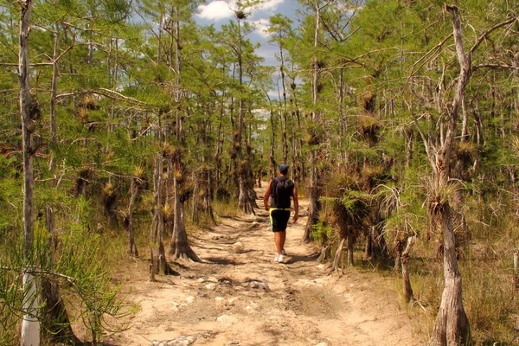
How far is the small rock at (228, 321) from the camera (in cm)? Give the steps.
Opposite edges: (216, 319), (237, 322)
Physical size ≈ 28.0 cm
Apparent size = √((237 - 216)² + (322 - 319)²) = 21 px
Focal length ≈ 340 px
Depth = focal length · physical size / apparent size = 340 · 28.0 / 21 = 453.3 cm
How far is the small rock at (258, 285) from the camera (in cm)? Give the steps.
Opposite edges: (249, 283), (269, 288)
Physical size ≈ 37.4 cm
Apparent size = √((269 - 249)² + (288 - 283)²) = 21 px
Depth = focal length · physical size / apparent size = 340 · 37.4 / 21 = 605.5 cm
